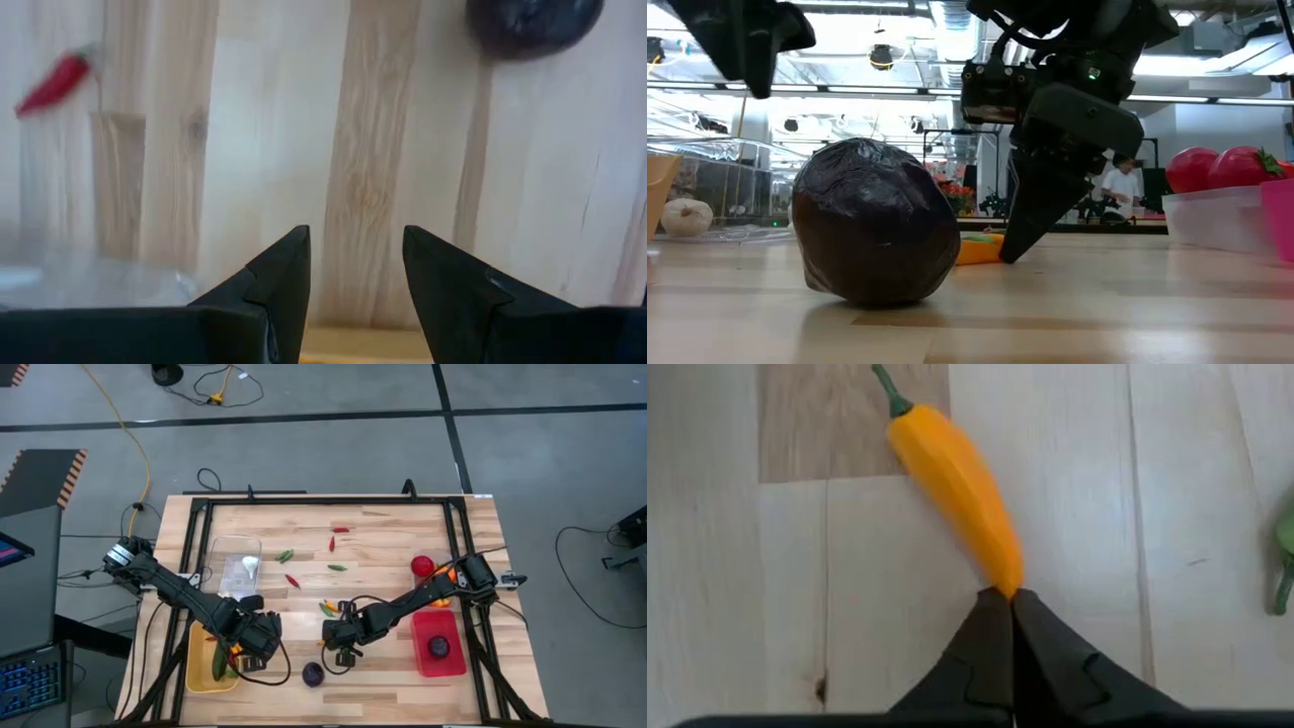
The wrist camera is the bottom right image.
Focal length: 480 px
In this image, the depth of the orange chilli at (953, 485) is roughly 4 in.
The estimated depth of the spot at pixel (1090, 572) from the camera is 4 in.
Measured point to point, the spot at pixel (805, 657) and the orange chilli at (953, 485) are 2 in apart.
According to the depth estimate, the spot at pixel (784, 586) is 4 in from the camera.
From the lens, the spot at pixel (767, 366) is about 4 in away.
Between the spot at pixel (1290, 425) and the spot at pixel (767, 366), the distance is 5 in.
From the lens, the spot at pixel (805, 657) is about 4 in away.
